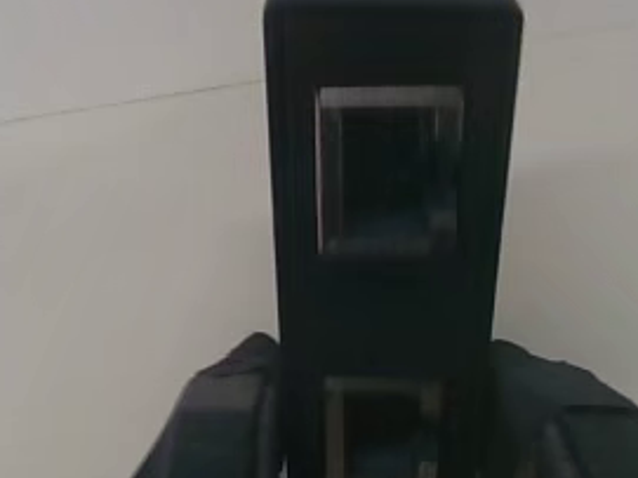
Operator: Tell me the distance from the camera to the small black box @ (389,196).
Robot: The camera is 8.1 cm from the small black box @ (389,196).
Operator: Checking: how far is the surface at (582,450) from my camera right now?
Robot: About 6.8 cm from the camera.
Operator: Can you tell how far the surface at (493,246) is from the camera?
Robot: Roughly 8.1 cm.
